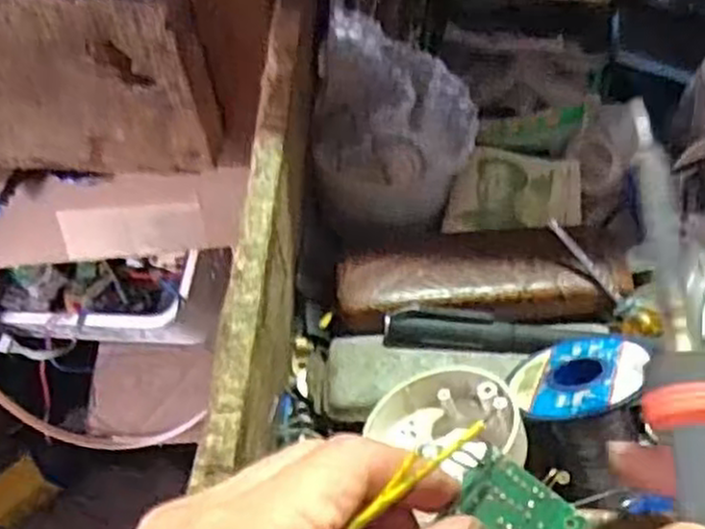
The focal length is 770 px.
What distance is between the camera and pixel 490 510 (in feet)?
0.817

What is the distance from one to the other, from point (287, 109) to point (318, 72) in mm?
74

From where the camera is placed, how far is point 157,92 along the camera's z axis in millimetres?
427

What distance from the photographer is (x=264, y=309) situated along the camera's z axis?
327 mm

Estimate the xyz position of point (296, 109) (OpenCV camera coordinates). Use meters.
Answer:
(-0.026, -0.075, 0.378)

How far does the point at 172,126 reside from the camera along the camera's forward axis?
0.452 m

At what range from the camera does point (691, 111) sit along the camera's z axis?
1.384 feet

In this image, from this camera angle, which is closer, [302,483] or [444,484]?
[302,483]

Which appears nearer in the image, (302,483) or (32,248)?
(302,483)

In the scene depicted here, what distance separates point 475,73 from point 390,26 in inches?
2.19

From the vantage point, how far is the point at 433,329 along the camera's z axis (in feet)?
1.195

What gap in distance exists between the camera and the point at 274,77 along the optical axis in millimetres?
368

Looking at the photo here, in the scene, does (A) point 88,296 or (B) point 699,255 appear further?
(A) point 88,296

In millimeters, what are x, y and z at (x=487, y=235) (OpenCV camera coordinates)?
(76, -17, 427)

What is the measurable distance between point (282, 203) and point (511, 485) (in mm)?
165

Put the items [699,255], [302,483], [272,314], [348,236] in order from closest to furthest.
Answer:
1. [302,483]
2. [272,314]
3. [699,255]
4. [348,236]

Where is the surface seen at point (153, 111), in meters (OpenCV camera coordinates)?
(-0.109, -0.085, 0.440)

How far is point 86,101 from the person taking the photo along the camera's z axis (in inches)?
17.59

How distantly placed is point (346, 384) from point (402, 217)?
100 millimetres

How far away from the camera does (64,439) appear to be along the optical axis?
0.867 meters

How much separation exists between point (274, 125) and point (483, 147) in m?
0.137

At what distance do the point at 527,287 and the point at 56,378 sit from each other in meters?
0.798

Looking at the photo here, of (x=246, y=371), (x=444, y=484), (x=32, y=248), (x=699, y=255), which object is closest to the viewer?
(x=444, y=484)
